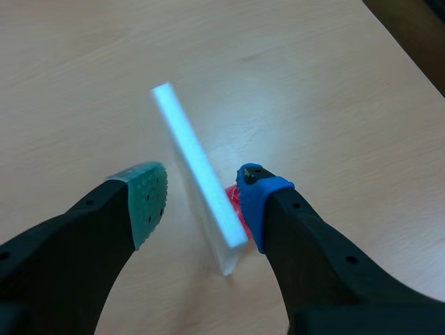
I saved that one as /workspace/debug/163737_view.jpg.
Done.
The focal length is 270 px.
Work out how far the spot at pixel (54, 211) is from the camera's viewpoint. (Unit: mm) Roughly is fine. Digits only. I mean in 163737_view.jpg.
195
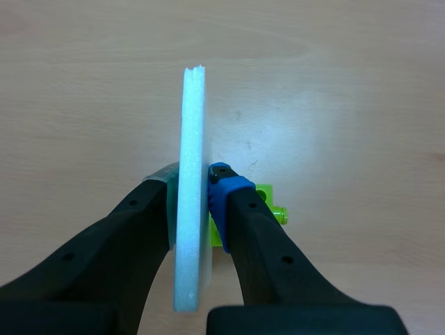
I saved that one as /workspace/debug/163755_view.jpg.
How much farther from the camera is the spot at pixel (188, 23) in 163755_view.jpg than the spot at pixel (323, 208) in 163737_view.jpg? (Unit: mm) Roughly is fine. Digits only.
27
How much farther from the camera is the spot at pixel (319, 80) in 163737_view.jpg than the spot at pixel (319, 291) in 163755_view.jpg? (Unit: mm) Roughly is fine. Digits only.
164
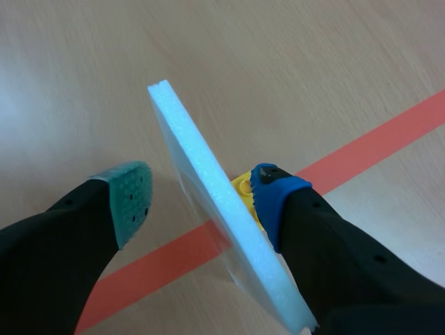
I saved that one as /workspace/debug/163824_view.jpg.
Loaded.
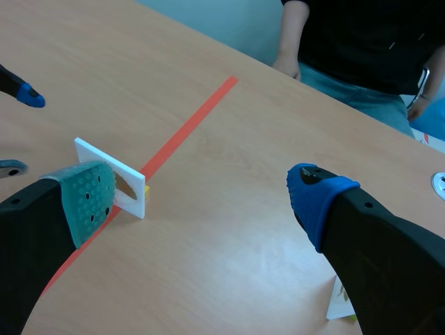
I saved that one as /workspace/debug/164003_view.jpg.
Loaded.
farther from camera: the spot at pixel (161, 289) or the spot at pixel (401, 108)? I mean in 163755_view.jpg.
spot at pixel (401, 108)
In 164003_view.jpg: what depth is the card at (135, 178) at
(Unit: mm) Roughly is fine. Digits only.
290
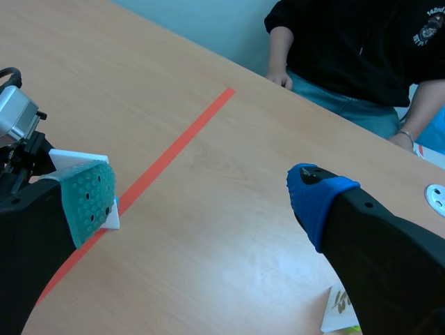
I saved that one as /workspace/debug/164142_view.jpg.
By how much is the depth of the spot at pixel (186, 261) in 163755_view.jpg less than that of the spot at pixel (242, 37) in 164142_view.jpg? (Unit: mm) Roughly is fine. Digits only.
944
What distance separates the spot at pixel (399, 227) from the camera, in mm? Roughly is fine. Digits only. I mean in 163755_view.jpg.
168
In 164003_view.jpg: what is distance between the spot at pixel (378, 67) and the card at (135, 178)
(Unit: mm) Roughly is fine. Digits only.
759
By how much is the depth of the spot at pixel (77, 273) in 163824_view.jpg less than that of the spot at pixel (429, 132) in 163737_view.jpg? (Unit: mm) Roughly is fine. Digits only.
104
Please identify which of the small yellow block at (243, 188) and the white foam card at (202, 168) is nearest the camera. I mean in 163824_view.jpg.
white foam card
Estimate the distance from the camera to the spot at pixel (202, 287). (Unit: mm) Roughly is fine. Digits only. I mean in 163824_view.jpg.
152
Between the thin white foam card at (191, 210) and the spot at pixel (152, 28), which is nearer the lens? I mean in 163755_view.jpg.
thin white foam card at (191, 210)
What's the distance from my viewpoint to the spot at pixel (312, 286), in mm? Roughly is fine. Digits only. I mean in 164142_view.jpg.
362
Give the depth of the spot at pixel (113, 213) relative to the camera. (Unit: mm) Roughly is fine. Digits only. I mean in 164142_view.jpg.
335
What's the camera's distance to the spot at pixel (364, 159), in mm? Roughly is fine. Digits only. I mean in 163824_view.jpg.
172
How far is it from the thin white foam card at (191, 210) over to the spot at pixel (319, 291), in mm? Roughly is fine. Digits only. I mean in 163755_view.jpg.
42
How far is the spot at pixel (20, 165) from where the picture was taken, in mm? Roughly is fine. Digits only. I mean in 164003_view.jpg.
287
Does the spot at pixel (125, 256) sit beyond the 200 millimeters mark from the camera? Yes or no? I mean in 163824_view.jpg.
No.
